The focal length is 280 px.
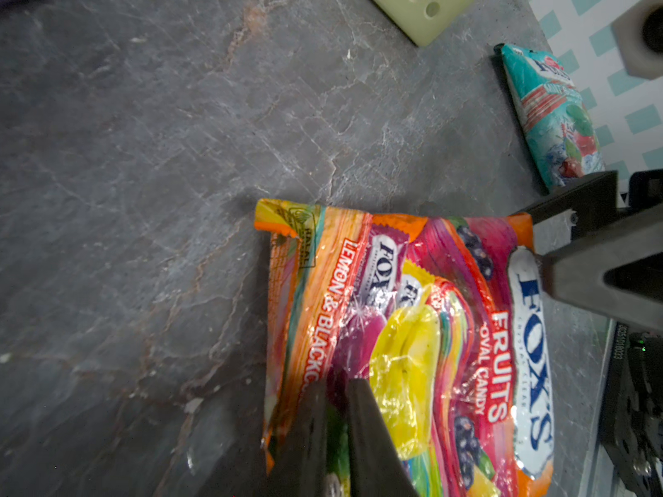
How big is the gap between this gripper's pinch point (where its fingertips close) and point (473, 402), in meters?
0.054

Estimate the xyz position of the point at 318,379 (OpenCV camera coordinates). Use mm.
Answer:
(-4, 38, 87)

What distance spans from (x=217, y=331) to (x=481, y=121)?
0.792 feet

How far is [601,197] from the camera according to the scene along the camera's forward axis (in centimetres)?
15.6

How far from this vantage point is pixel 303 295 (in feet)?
0.298

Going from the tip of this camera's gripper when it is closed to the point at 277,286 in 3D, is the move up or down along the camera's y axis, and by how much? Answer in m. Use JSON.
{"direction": "up", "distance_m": 0.036}

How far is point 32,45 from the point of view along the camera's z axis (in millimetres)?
86

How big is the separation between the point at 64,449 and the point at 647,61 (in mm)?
255

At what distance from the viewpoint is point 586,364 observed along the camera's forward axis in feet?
0.761

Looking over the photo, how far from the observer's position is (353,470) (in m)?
0.067

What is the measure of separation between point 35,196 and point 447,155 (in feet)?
0.668

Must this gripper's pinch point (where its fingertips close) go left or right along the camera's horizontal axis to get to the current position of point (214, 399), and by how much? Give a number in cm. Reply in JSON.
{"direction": "left", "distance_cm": 3.9}

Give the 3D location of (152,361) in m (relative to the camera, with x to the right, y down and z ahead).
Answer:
(-0.055, 0.033, 0.087)

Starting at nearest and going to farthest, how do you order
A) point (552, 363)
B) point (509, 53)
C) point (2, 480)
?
point (2, 480) < point (552, 363) < point (509, 53)

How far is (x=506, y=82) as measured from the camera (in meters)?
0.267

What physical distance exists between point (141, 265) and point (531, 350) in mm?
151

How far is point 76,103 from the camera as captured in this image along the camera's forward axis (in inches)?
3.49

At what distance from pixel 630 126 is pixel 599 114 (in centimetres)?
4.0

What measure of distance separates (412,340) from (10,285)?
0.392ft

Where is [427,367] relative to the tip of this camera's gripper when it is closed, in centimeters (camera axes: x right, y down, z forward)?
(3.4, -0.8, 0.4)

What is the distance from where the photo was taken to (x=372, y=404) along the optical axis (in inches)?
3.21

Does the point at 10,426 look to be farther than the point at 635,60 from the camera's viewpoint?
No

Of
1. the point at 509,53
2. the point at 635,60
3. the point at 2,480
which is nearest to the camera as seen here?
the point at 2,480

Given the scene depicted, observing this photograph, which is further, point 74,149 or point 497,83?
point 497,83

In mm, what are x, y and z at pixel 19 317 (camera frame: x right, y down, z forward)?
(-83, 17, 74)

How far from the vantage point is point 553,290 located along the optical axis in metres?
0.102
